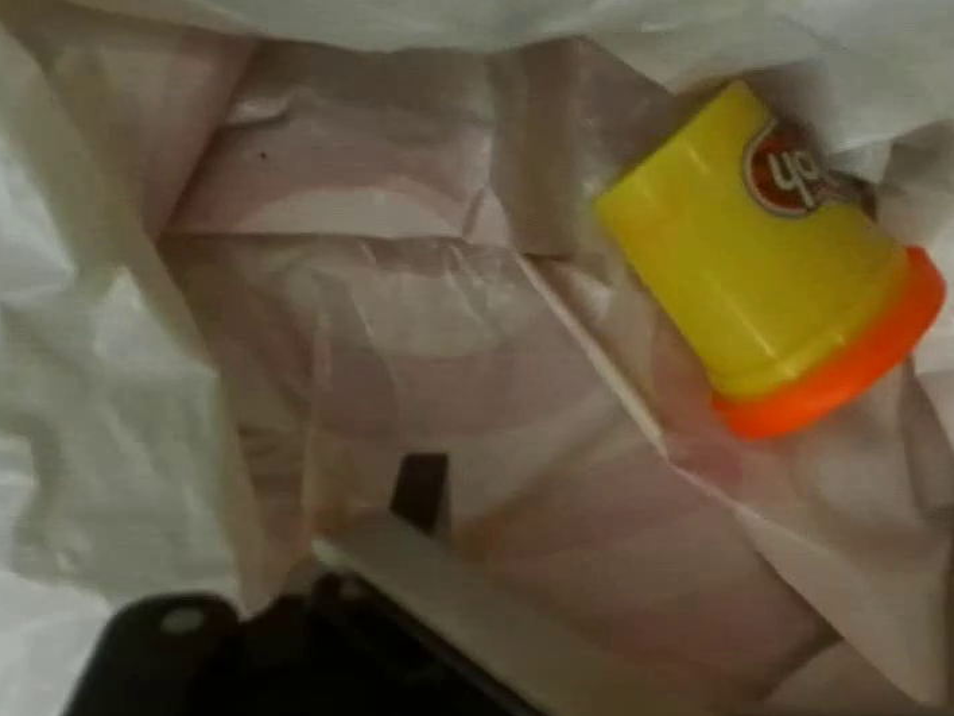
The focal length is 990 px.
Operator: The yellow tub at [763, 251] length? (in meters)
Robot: 0.057
